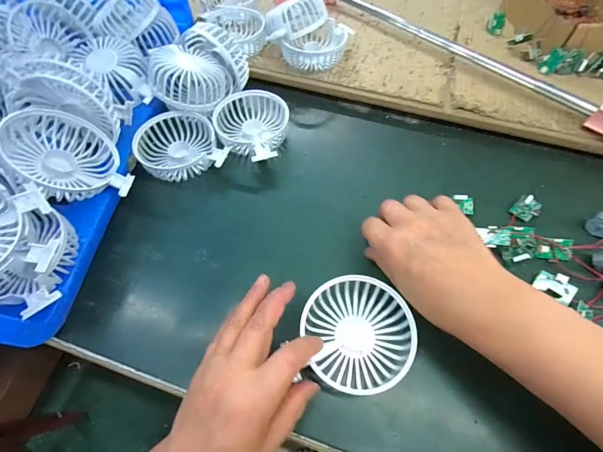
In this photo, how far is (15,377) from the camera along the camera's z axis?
2.303 ft

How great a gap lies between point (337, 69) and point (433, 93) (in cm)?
13.1

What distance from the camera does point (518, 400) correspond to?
0.791 ft

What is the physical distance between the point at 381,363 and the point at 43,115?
38.5 centimetres

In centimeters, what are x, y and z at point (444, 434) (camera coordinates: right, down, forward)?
(11.1, 16.2, 23.7)

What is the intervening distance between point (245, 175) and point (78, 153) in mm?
172

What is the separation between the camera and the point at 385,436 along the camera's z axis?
237 millimetres

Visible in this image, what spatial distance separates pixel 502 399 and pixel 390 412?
8.9cm

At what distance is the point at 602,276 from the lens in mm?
282

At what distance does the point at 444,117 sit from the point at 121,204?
1.307 ft

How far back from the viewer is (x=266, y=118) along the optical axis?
392 mm

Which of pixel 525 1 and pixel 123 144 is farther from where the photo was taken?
pixel 525 1

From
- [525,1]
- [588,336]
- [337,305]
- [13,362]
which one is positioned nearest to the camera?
[588,336]

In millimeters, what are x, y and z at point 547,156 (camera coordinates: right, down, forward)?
(301, -85, 373)

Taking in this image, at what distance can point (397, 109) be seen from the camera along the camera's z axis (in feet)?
1.303

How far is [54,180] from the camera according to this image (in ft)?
0.948

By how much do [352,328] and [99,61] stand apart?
41.0 centimetres

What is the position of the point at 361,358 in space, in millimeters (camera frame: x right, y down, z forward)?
(51, 112, 259)

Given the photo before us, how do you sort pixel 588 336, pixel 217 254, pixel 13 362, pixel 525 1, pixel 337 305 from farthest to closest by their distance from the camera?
pixel 13 362 > pixel 525 1 > pixel 217 254 > pixel 337 305 > pixel 588 336

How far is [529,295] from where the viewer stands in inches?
8.05

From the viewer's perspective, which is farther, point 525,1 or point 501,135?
point 525,1

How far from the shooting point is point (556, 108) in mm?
374

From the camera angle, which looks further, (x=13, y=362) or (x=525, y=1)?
(x=13, y=362)
